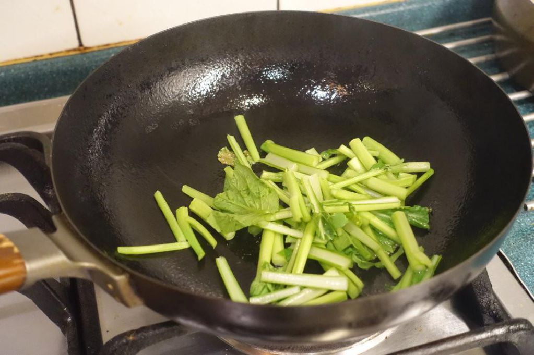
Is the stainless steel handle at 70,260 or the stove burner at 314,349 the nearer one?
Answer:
stainless steel handle
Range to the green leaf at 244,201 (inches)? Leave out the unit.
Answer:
22.8
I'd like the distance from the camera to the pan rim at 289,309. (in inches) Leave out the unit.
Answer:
17.0
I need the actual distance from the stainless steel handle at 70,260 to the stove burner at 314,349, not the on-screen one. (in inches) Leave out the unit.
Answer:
7.1
